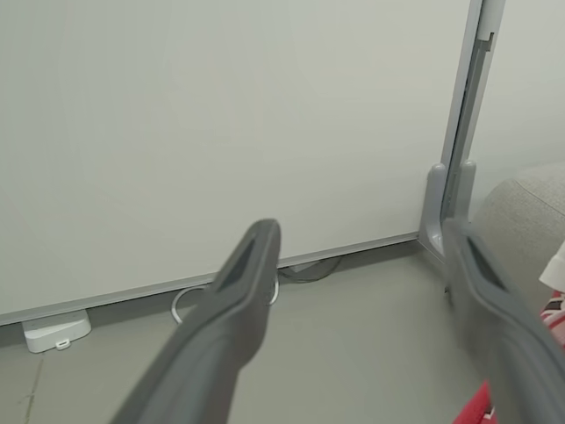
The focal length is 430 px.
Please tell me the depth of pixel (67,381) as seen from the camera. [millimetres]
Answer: 720
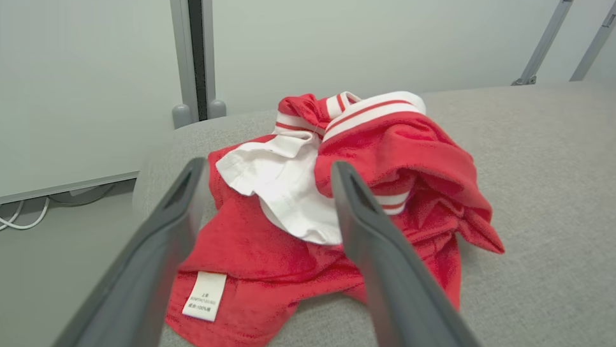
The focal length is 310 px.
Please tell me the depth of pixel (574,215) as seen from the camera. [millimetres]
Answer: 323
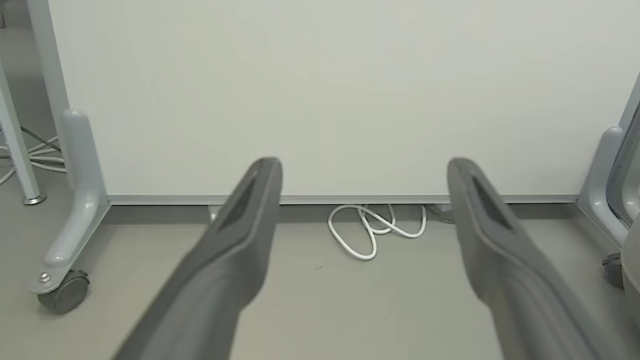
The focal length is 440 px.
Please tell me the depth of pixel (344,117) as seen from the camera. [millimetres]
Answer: 740
